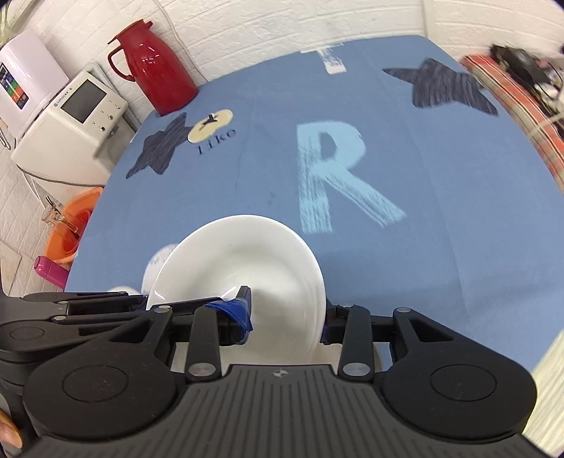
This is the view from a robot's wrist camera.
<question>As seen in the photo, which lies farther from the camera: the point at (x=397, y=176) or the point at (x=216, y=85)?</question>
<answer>the point at (x=216, y=85)</answer>
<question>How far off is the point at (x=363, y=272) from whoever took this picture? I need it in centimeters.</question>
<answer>25 centimeters</answer>
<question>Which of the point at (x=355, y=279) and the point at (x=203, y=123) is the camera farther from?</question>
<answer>the point at (x=203, y=123)</answer>
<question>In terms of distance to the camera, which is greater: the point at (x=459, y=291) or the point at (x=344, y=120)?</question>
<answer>the point at (x=344, y=120)</answer>
